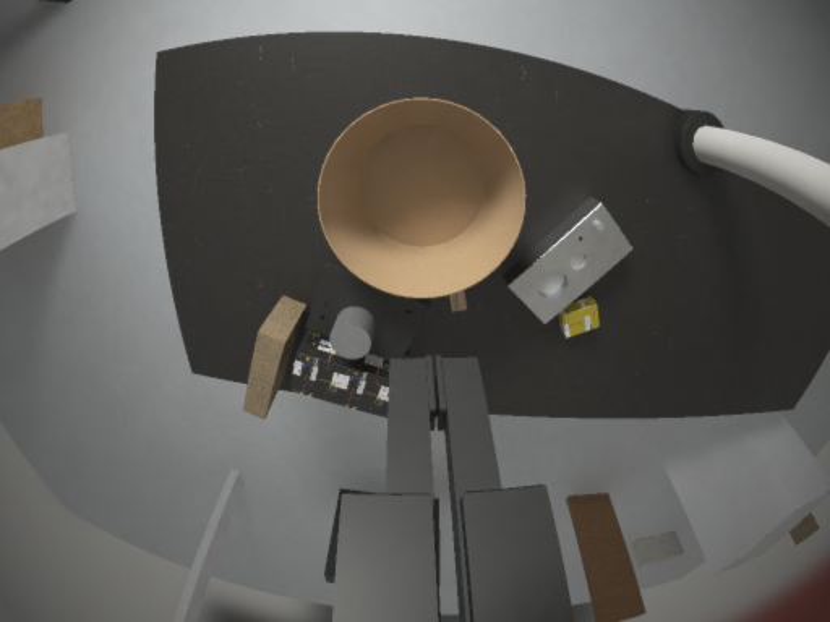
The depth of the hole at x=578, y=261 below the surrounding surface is 0.6 cm.
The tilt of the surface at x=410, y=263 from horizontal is 74 degrees.
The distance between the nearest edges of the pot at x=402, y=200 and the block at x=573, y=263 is 6.7 cm.
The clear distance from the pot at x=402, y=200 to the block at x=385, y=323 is 2.4 cm.
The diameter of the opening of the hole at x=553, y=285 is 3.9 cm.
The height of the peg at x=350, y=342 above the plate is 4.0 cm.
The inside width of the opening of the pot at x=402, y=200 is 19.3 cm.
